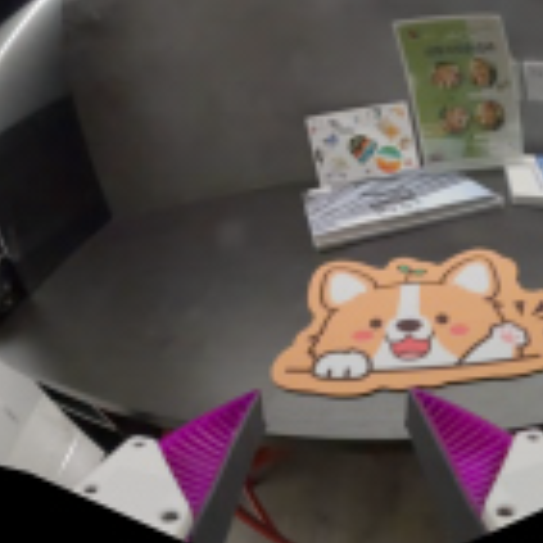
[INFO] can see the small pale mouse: No
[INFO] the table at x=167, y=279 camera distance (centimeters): 52.6
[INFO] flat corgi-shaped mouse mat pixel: x=413, y=321
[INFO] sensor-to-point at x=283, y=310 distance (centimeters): 37.3
